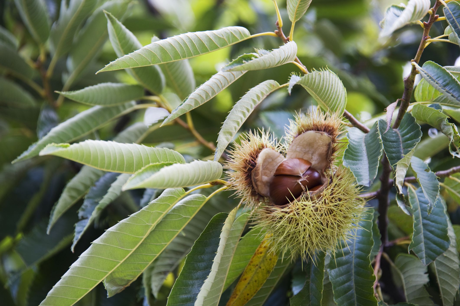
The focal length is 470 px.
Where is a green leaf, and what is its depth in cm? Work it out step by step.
Position in the image: (180, 47)
Edge pixels: (99, 71), (247, 31)
Apparent span = sqrt((247 - 99)**2 + (71 - 31)**2) = 153 px
True span ~ 9.3 cm
Distance from the camera = focal length * true span / apparent span = 470 * 9.3 / 153 = 28.6 cm
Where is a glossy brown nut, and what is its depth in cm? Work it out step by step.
Position in the image: (293, 167)
Edge pixels: (274, 171), (311, 163)
Apparent span = sqrt((311 - 274)**2 + (171 - 163)**2) = 38 px
True span ~ 2.5 cm
Distance from the camera = focal length * true span / apparent span = 470 * 2.5 / 38 = 30.9 cm
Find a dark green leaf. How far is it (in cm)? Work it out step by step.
Position in the image: (363, 154)
Edge pixels: (363, 132), (363, 185)
Apparent span = 185 - 132 = 53 px
True span ~ 3.1 cm
Distance from the camera = focal length * true span / apparent span = 470 * 3.1 / 53 = 27.5 cm
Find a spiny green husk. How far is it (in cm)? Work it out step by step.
Position in the image: (315, 218)
Edge pixels: (270, 240), (358, 197)
Apparent span = sqrt((358 - 270)**2 + (240 - 197)**2) = 98 px
True span ~ 6.2 cm
Distance from the camera = focal length * true span / apparent span = 470 * 6.2 / 98 = 29.7 cm
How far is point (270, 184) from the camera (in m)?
0.317
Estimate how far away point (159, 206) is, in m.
0.291
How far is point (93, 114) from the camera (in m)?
0.395
